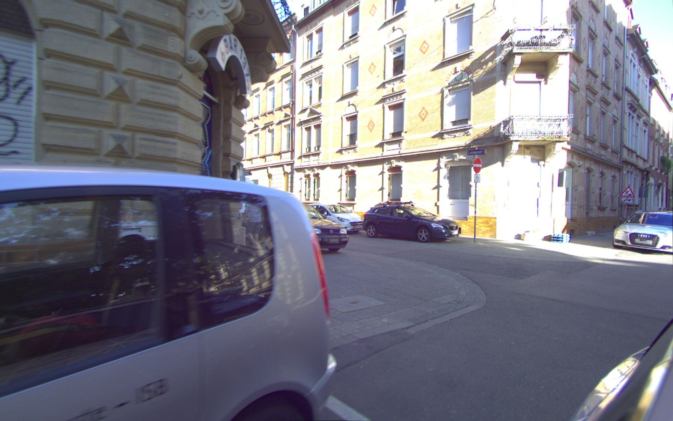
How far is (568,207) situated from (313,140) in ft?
52.3

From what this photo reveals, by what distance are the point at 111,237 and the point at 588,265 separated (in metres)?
10.4

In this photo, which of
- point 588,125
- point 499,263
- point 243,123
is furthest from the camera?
point 588,125

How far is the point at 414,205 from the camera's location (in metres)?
15.0

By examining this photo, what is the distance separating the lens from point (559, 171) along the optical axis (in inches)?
590

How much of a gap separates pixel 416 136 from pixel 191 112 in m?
14.8

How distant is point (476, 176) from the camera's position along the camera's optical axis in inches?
521

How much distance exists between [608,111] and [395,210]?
50.2ft

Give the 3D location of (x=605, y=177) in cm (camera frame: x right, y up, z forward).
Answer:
(1597, 161, 2029)

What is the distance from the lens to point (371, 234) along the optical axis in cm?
1565

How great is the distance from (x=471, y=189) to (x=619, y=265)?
7.41 m

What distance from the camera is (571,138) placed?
1588cm

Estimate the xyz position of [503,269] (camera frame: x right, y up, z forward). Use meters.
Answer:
(3.90, -1.38, 7.91)

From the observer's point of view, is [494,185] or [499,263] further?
[494,185]

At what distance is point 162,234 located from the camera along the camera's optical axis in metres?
2.21

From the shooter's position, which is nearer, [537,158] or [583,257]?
[583,257]

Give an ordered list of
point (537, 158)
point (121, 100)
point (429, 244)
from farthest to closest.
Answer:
1. point (537, 158)
2. point (429, 244)
3. point (121, 100)

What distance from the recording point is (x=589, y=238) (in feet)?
49.1

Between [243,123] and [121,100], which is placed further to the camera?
[243,123]

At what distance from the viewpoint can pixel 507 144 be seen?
1473 cm

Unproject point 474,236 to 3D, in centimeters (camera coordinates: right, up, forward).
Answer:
(619, -124, 1517)

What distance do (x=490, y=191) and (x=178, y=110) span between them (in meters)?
14.4

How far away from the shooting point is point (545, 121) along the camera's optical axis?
13.8 m
